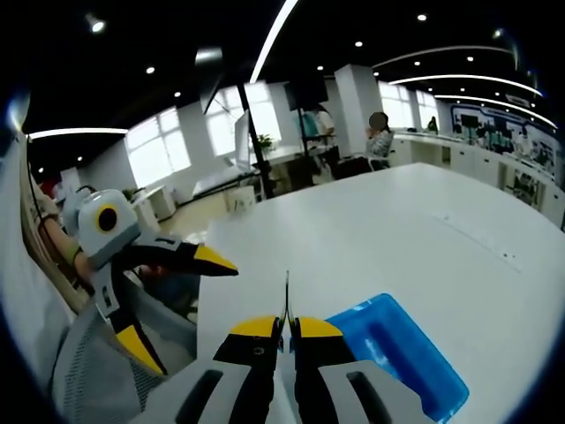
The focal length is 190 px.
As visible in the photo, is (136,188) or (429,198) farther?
(136,188)

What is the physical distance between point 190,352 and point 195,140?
13.323 feet

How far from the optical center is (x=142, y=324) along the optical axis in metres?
0.171

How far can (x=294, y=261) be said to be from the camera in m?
0.355

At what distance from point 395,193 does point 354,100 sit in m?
3.381

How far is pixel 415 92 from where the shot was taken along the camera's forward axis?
3.324 metres

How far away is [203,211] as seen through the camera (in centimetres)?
304.2

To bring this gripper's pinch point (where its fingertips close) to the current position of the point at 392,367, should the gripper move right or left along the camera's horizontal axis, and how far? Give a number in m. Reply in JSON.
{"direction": "right", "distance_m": 0.116}

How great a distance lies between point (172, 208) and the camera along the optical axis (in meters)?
3.433

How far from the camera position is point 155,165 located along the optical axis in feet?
10.545

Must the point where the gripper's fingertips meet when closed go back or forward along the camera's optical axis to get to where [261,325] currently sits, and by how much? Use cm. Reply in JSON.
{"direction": "back", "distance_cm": 4.1}

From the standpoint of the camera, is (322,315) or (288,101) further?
(288,101)

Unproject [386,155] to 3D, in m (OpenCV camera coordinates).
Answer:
(1.144, -0.804, 1.769)

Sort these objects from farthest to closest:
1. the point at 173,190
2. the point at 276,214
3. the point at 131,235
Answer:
the point at 173,190 > the point at 276,214 > the point at 131,235

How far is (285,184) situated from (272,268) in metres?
2.394

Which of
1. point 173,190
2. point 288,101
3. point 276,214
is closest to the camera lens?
point 276,214

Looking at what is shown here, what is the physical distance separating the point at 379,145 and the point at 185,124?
11.926 feet

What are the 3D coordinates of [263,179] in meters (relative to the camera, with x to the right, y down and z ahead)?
(-0.100, -0.219, 0.856)

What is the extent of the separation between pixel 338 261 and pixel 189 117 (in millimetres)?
4169

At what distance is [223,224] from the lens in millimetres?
583

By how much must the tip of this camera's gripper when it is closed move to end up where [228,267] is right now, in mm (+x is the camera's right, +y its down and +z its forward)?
(-59, -22, 48)

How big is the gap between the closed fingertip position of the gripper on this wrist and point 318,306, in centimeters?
14.5

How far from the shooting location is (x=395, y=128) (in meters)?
3.691

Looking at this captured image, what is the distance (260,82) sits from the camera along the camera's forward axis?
3.118 metres

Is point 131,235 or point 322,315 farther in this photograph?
point 322,315

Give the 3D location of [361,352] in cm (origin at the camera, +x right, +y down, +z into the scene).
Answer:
(9.0, 14.9, 16.8)

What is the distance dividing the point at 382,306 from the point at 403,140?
301.2cm
